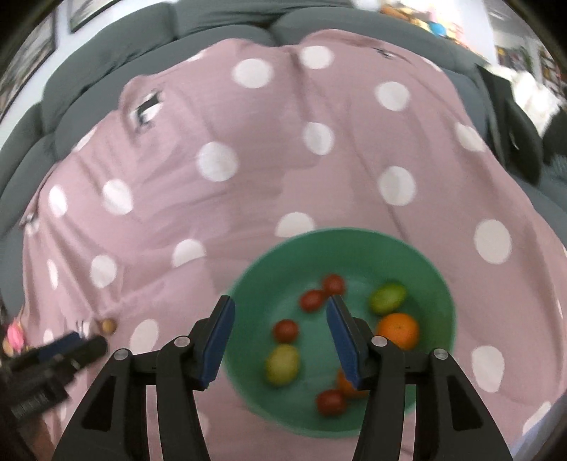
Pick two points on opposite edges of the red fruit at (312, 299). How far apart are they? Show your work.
Actual size ≈ 3.1 cm
Opposite edges: (302, 309), (322, 290)
Size in pixels = √((322 − 302)² + (309 − 290)²) = 28 px
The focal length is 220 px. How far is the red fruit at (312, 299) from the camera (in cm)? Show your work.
Depth = focal length × actual size ÷ size in pixels = 220 × 3.1 ÷ 28 = 24.4 cm
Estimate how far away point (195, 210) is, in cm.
35.4
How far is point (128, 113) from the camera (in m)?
0.27
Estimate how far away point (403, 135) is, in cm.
30.4
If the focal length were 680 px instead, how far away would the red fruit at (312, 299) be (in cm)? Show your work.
Depth = focal length × actual size ÷ size in pixels = 680 × 3.1 ÷ 28 = 75.3 cm
